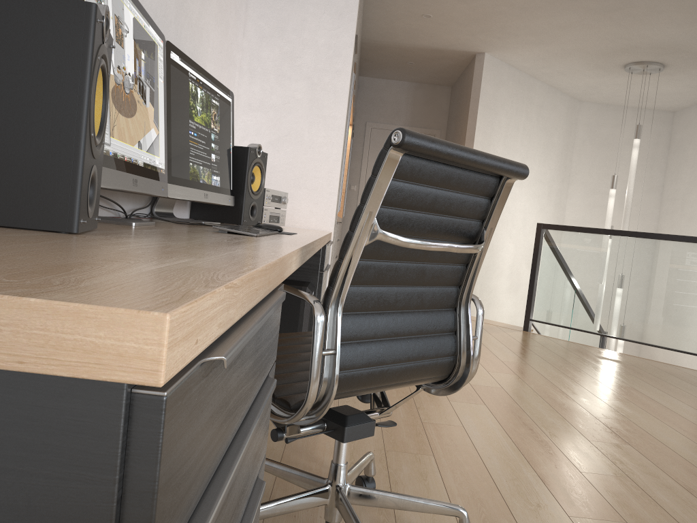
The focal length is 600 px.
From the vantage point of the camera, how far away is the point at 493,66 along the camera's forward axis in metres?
6.34

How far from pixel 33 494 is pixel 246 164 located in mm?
2249

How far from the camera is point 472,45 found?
601cm

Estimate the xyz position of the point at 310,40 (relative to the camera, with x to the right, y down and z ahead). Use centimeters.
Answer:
(-21, -120, 327)

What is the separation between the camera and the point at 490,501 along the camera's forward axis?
1876 mm

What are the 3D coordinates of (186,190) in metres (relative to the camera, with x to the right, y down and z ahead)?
(-0.52, -0.23, 1.95)

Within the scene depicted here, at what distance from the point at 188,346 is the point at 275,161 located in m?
3.01

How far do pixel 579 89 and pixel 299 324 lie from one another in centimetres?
604

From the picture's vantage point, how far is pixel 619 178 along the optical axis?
786 centimetres

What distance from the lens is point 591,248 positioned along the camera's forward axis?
5180 millimetres

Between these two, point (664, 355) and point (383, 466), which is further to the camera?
point (664, 355)

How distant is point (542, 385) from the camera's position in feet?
11.5

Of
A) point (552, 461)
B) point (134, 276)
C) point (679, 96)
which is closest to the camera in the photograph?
point (134, 276)

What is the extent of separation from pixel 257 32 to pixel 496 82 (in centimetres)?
382

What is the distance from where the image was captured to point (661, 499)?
6.70ft

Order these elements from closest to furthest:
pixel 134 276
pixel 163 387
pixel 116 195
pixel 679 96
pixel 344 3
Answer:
pixel 163 387
pixel 134 276
pixel 116 195
pixel 344 3
pixel 679 96

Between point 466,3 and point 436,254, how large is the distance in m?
4.20

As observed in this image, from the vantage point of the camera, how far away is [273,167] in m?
3.32

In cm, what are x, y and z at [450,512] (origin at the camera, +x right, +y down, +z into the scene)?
(25, 62, 149)

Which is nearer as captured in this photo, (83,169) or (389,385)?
(83,169)

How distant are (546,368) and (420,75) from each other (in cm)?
456

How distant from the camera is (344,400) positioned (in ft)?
9.11

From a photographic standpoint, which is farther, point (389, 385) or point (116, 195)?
point (116, 195)
